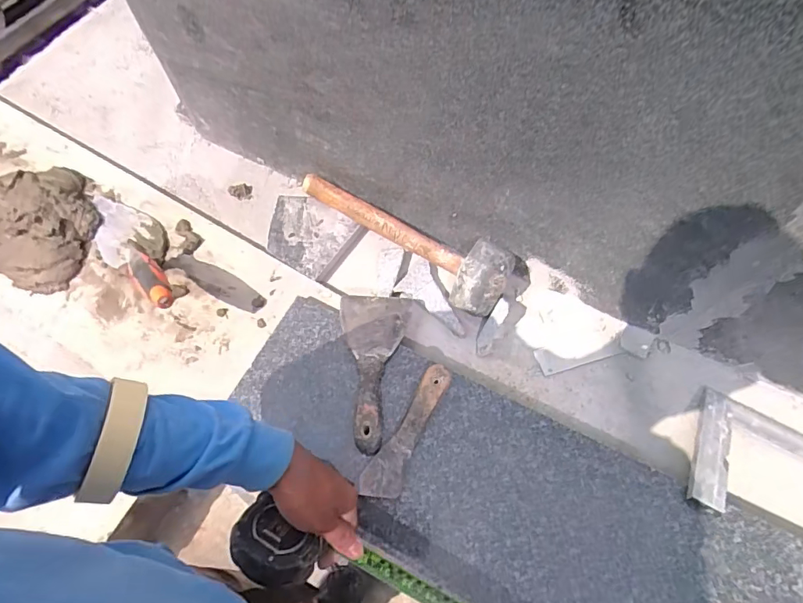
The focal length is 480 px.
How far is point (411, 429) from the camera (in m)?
0.55
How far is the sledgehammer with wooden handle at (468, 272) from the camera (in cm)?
66.6
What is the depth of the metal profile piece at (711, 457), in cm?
56.7
